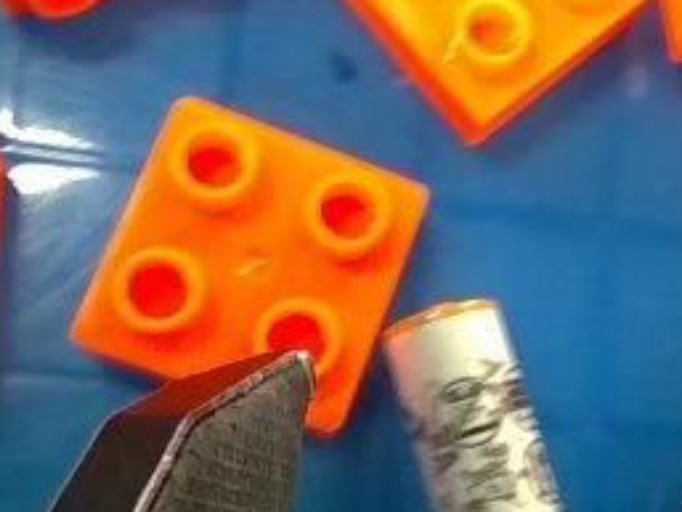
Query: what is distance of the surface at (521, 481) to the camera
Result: ~11.3 centimetres.
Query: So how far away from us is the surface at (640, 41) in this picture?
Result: ~13.9 centimetres.
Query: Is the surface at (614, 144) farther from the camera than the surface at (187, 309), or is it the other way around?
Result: The surface at (614, 144).
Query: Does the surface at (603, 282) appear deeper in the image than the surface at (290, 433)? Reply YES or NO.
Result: YES.
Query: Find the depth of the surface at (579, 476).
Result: ~12.5 centimetres.
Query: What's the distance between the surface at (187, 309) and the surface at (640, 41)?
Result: ~7.0 centimetres.
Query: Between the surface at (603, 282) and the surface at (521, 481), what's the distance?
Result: ~3.1 centimetres.
